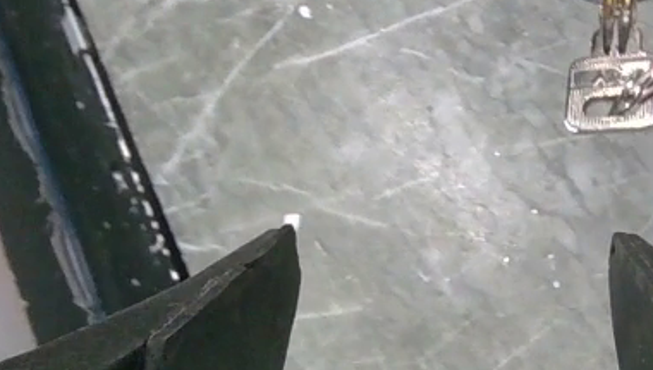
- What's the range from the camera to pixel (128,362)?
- 8.9 centimetres
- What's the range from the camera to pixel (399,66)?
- 35.3 centimetres
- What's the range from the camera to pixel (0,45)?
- 53.7 centimetres
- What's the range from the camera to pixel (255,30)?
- 41.0 centimetres
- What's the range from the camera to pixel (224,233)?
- 41.3 centimetres
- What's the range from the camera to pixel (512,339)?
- 31.0 centimetres
